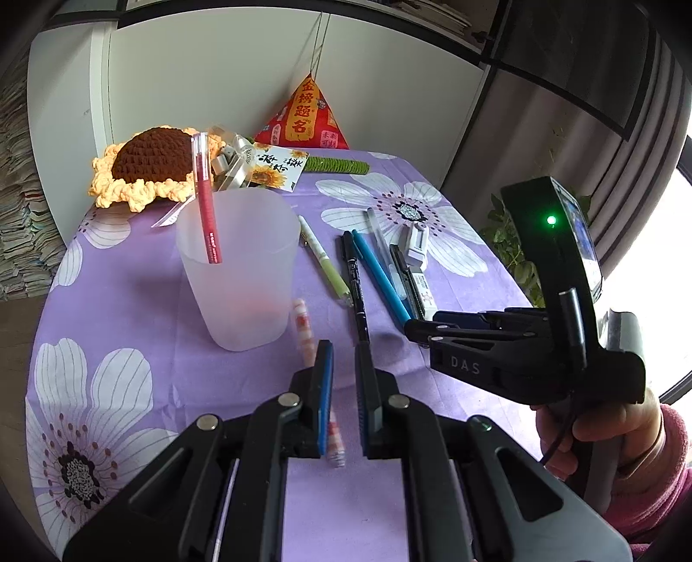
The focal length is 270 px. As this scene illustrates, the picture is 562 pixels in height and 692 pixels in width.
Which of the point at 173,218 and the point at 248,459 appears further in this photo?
the point at 173,218

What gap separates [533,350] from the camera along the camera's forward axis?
96 millimetres

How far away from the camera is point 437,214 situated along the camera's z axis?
1.281 ft

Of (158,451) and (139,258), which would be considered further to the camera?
(139,258)

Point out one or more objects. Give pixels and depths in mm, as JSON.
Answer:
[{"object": "frosted cup", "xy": [241, 277], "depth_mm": 127}, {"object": "red pen", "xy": [208, 208], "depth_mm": 143}, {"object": "orange-and-white patterned pen", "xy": [304, 327], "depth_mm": 209}]

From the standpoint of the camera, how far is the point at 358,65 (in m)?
0.500

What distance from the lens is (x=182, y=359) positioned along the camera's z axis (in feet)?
0.540

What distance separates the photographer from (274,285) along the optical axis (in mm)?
150

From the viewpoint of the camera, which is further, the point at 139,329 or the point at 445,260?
the point at 445,260

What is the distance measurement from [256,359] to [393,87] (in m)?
0.734

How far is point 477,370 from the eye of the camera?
4.42 inches

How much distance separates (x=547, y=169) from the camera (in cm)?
55.0

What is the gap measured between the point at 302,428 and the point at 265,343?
0.131 meters

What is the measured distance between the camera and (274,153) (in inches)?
13.60

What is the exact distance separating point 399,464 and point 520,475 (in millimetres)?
132

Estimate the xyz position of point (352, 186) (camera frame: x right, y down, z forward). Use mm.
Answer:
(8, -145, 382)

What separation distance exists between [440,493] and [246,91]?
0.702 metres

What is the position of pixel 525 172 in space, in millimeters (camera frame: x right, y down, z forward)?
(543, -335, 624)
